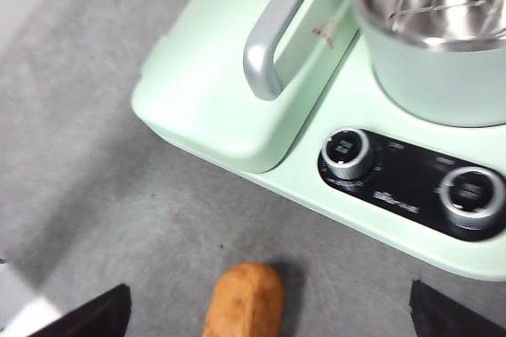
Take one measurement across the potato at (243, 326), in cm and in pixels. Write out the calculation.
Real span ≈ 5.7 cm
Edges: (206, 319), (278, 333)
Apparent span = √((278 − 206)² + (333 − 319)²) = 73 px
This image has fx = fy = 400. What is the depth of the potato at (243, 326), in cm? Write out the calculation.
Distance = focal length × real span / apparent span = 400 × 5.7 / 73 = 31.2 cm
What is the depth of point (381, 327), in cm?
30.0
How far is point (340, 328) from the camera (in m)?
0.311
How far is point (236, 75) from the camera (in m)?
0.332
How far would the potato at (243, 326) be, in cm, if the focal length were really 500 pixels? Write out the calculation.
Distance = focal length × real span / apparent span = 500 × 5.7 / 73 = 39.0 cm
